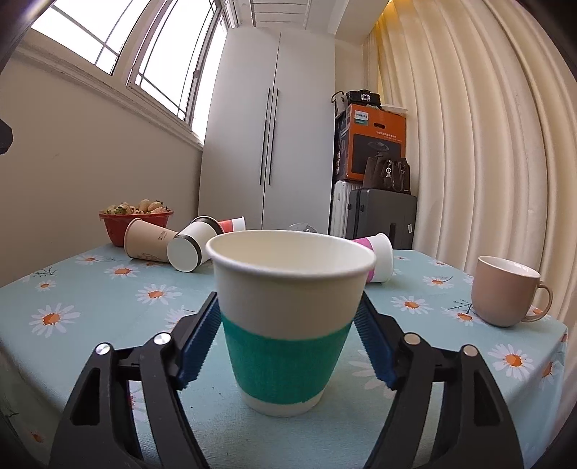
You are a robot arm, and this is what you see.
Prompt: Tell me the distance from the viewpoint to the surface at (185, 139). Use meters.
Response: 1.251 m

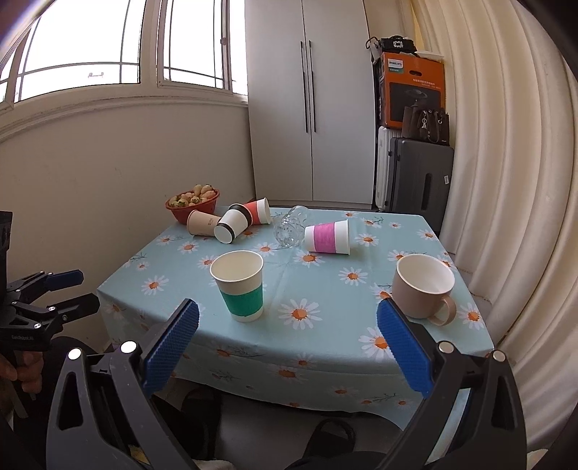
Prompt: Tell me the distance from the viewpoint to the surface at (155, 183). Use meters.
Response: 0.867 m

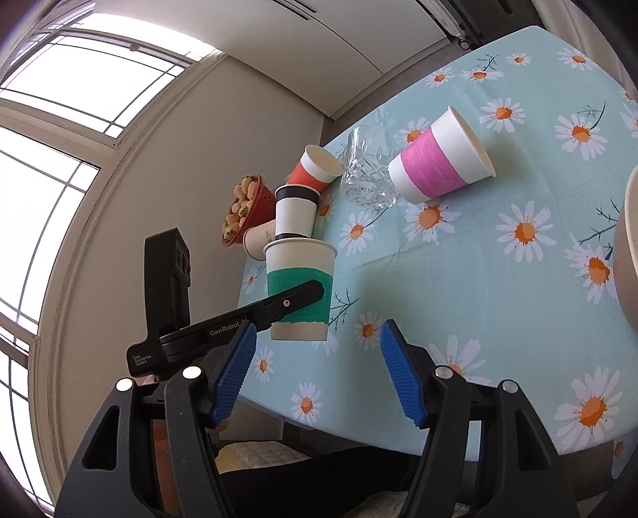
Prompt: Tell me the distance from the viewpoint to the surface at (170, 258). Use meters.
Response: 0.168 m

